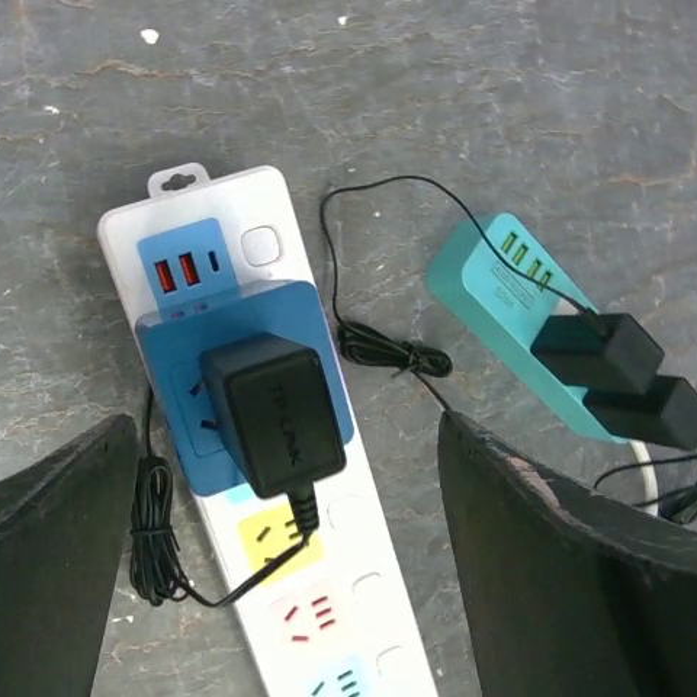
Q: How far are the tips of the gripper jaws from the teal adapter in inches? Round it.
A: 8
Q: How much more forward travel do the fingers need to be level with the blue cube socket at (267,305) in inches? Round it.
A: 2
